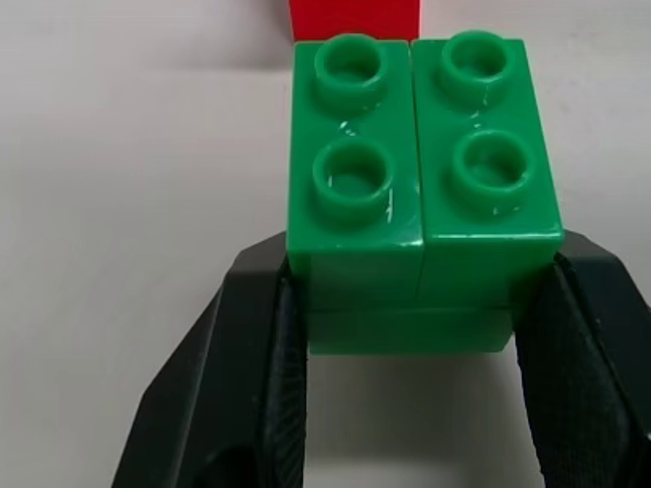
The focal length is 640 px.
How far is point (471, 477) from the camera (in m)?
0.088
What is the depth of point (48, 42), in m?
0.156
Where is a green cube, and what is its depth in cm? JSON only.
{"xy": [355, 235], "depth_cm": 7.6}
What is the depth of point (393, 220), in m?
0.077
